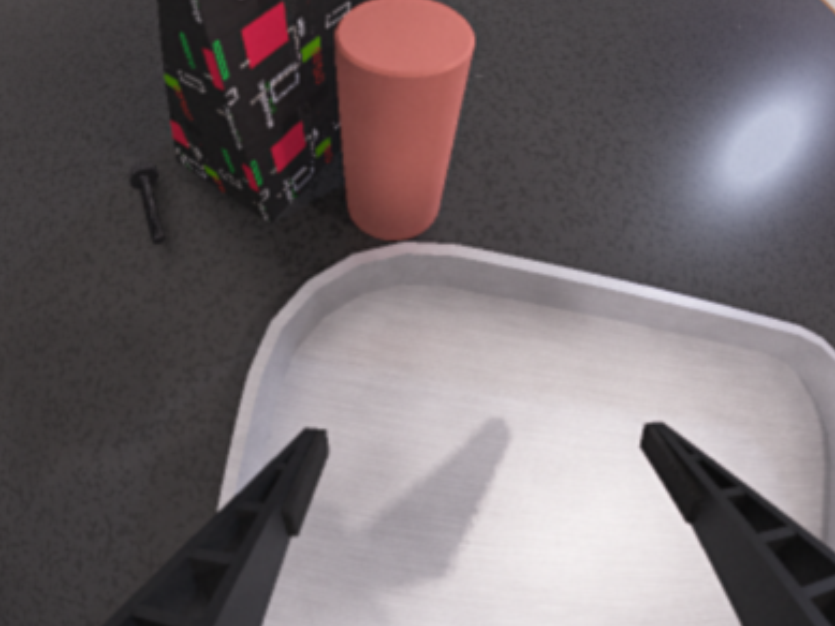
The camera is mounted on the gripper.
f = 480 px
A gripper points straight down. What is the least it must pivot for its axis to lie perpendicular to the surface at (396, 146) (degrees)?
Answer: 90 deg
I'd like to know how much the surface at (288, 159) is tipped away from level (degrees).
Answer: 90 deg
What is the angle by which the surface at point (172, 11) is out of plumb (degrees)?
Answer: 0 deg
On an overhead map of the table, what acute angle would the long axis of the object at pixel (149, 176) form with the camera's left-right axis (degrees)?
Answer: 62 deg
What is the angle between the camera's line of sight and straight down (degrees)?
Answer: 20 deg
